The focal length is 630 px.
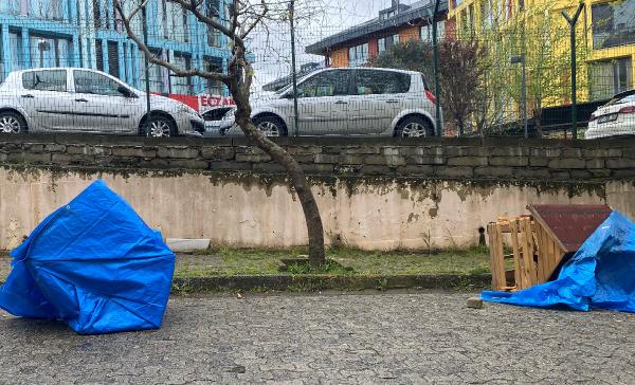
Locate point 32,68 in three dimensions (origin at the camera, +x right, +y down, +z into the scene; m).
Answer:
(-4.79, -2.09, 10.62)

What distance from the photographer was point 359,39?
36.6 feet

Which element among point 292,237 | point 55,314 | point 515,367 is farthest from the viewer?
point 292,237

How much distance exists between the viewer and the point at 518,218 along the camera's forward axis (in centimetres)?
720

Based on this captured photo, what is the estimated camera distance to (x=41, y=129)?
417 inches

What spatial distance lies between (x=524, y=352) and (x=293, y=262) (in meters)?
4.05

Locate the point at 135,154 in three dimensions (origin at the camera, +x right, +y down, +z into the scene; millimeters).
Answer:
(-2855, -591, 9945)

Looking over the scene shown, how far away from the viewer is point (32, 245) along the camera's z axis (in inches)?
201

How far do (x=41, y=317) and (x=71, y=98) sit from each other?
20.5 ft

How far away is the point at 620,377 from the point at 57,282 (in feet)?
13.7

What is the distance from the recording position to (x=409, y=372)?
4.26 meters

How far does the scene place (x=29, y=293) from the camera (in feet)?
17.4

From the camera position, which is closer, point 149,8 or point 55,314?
point 55,314

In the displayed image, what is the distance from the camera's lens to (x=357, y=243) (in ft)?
32.7

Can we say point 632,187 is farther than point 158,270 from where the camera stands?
Yes

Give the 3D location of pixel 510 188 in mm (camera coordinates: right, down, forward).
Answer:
(3066, -59, 10039)

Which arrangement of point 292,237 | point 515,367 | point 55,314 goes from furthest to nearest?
1. point 292,237
2. point 55,314
3. point 515,367

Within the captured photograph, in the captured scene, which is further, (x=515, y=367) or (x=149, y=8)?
(x=149, y=8)

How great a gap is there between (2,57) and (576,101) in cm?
974

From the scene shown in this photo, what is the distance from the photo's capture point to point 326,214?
9977mm

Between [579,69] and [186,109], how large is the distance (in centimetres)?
916

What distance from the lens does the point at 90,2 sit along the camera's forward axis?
34.4 feet

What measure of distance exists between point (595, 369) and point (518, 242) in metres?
2.89
